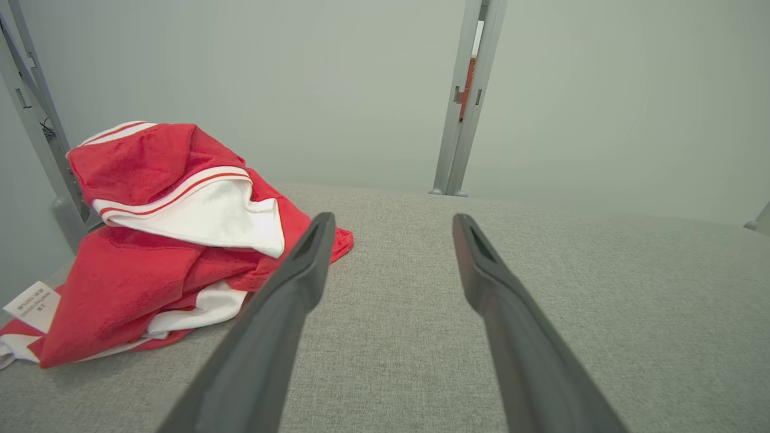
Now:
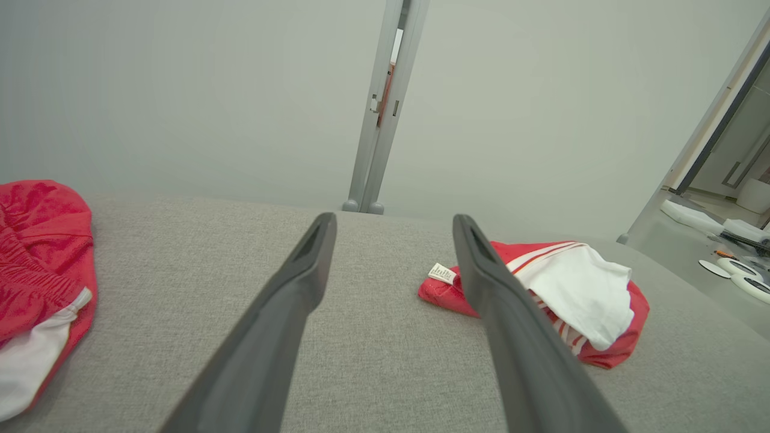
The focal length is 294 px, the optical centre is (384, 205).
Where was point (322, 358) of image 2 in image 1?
[433, 298]
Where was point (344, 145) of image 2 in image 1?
[429, 137]
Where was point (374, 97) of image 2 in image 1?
[457, 89]
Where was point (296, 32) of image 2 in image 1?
[385, 37]
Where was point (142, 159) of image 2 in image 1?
[264, 159]
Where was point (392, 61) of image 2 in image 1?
[473, 54]
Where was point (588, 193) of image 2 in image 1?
[704, 174]
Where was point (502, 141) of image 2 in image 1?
[595, 120]
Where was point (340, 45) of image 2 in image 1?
[425, 43]
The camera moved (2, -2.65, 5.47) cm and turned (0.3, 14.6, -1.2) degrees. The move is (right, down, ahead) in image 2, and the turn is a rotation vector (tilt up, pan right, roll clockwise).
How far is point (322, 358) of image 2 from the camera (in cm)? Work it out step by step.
In image 1: (433, 298)
Lens distortion: small
Corrected for the turn = (433, 298) rotated by (-0.3, -14.6, 1.2) degrees = (356, 299)
Parallax in y = 299 - 358 = -59 px
Pixels from centre = 299 - 205 = 94 px
Depth = (focal length * move down - pixels from centre * move ahead) / parallax = (294 * (-2.65) - 94 * 5.47) / (-59) = (-779.1 - 514.18) / (-59) = -1293.28 / (-59) = 21.9 cm
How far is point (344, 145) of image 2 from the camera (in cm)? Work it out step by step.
In image 1: (429, 137)
Lens distortion: small
Corrected for the turn = (429, 137) rotated by (-0.3, -14.6, 1.2) degrees = (355, 139)
Parallax in x = 355 - 344 = 11 px
Pixels from centre = 355 - 384 = -29 px
Depth = (focal length * move right - pixels from centre * move ahead) / parallax = (294 * 2 - (-29) * 5.47) / 11 = (588 - (-158.63)) / 11 = 746.63 / 11 = 67.9 cm
